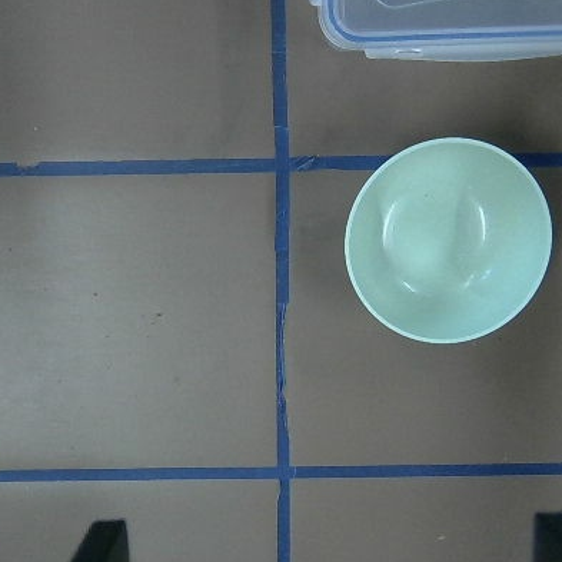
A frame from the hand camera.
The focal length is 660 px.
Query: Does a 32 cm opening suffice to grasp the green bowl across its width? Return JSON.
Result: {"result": true}
